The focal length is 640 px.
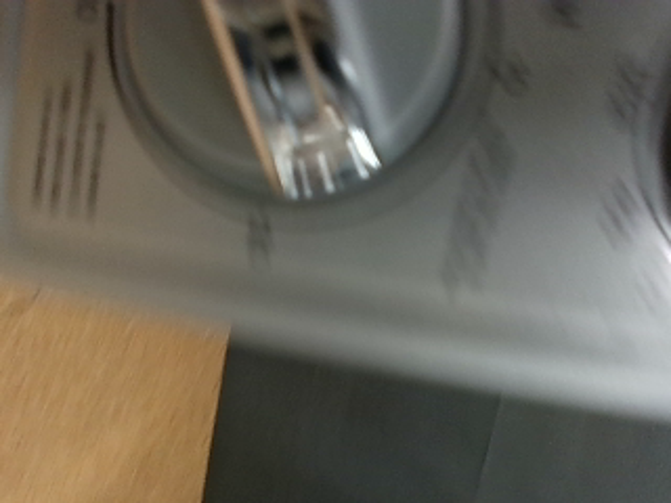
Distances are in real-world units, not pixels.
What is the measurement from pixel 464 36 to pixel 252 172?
0.092 ft

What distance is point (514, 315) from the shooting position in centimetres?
7.8

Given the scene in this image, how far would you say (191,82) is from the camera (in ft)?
0.232

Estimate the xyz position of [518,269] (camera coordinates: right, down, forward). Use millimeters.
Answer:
(21, 2, 76)

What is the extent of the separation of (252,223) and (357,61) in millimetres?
24

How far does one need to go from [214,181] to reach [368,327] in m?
0.026

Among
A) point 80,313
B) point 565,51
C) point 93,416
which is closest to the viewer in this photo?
point 565,51

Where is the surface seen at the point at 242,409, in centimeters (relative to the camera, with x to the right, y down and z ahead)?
(-7.5, 11.8, 46.9)

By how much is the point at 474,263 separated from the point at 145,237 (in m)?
0.040

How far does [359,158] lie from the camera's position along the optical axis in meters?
0.071

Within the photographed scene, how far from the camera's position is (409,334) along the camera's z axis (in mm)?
79

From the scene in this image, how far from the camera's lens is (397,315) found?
78 millimetres

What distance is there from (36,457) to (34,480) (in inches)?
0.40

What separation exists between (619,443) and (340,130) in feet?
1.342

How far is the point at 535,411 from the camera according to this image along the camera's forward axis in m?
0.420

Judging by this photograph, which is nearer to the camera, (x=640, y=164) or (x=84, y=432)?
(x=640, y=164)

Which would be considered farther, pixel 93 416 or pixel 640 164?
pixel 93 416

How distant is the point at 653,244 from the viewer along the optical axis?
7.5 centimetres

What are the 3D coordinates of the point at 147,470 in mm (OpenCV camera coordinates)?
(-113, 126, 368)

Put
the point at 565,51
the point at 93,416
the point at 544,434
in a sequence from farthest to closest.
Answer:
the point at 544,434 → the point at 93,416 → the point at 565,51

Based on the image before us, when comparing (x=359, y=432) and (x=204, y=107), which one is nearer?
(x=204, y=107)

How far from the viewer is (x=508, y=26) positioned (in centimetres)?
7.1

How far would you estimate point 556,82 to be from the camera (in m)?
0.072
